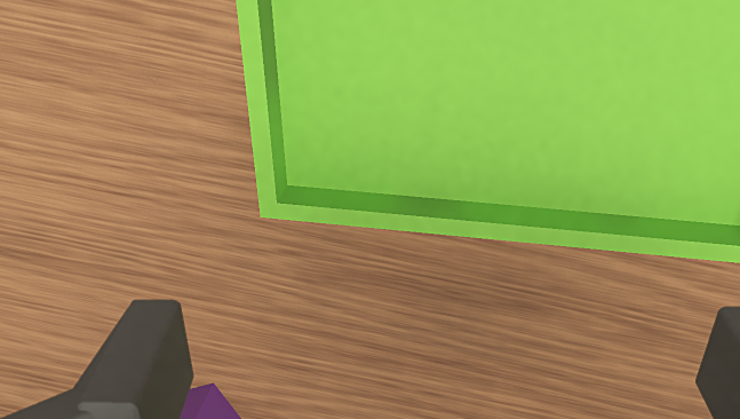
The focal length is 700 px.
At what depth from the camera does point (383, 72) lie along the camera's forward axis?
0.718 ft

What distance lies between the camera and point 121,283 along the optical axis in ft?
0.96

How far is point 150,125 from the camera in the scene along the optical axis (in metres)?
0.25

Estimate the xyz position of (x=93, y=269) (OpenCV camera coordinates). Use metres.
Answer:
(-0.113, 0.025, 0.292)

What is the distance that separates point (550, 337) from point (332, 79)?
12.9 centimetres

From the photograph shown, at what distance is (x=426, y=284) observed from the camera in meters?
0.26

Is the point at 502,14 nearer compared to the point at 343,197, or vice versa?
the point at 502,14

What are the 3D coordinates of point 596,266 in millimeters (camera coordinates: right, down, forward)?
(81, 20, 245)

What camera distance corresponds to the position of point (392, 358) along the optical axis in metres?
0.29

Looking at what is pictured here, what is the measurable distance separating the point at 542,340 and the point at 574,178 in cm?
7.4

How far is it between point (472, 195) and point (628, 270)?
63 mm

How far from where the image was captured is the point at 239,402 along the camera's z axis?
31.8 centimetres

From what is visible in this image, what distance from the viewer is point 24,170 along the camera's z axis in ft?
0.89

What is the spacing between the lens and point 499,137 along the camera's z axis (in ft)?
0.73

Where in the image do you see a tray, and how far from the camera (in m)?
(543, 81), 0.210 m

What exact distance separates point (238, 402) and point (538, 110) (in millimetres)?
193
